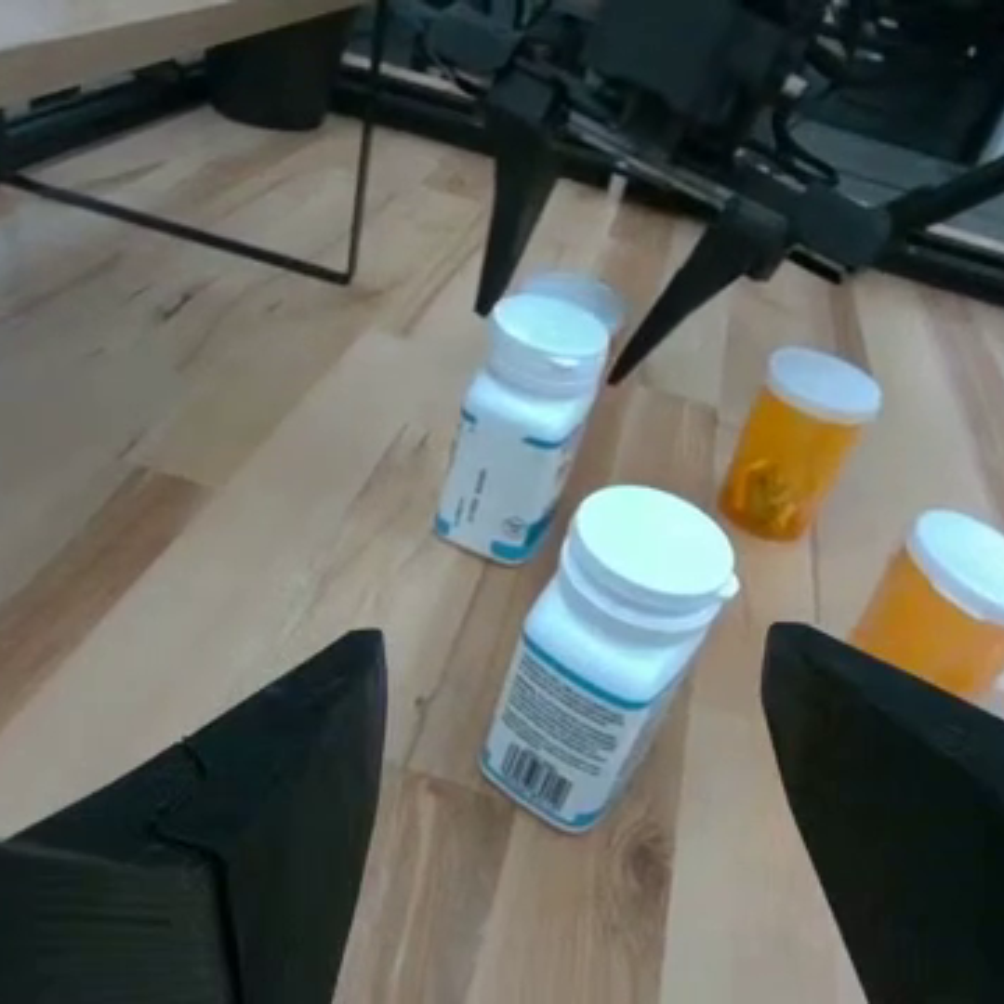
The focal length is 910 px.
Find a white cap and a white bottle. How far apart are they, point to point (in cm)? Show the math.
White cap: pixel (974, 561), depth ≈ 25.9 cm
White bottle: pixel (634, 598), depth ≈ 20.0 cm
Difference in the image plane ≈ 10.8 cm
Depth difference = 25.9 - 20.0 = 5.9 cm
Distance = √(difference in the image plane² + depth difference²) = √(10.8² + 5.9²) = 12.3 cm
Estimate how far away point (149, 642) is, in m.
0.263
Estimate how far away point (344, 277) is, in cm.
48.0
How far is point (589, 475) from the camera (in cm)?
38.0
